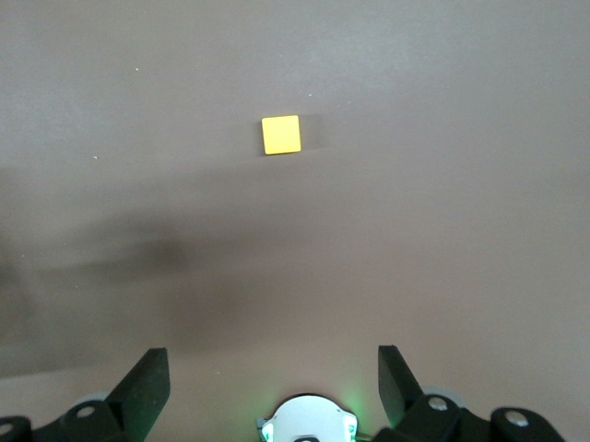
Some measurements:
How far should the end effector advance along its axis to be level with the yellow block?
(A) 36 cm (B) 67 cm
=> (A) 36 cm
